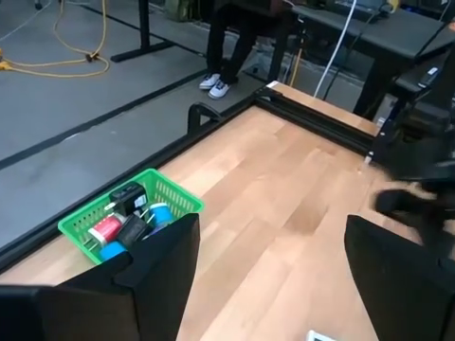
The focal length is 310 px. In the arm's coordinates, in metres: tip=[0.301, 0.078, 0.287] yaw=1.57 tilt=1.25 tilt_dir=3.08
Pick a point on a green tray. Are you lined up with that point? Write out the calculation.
Green tray: pixel (165, 192)
Going straight down, the gripper lands: below the picture
Gap right in the picture ≈ -0.082 m
Gap up in the picture ≈ 0.270 m
Picture right, in the arm's axes = (cos(yaw), sin(yaw)) = (cos(1.57), sin(1.57)) = (0.001, 1.000)
Picture up, in the arm's axes = (-sin(yaw), cos(yaw)) = (-1.000, 0.001)
Move = gap right · picture right + gap up · picture up = -0.082 · (0.001, 1.000) + 0.270 · (-1.000, 0.001) = (-0.270, -0.082) m
Goal = tip + move = (0.301, 0.078) + (-0.270, -0.082) = (0.031, -0.004) m
Length of the move = √((-0.270)² + (-0.082)²) = 0.282 m
Lined up (within 0.02 m)? 0.282 ≥ 0.02, so no
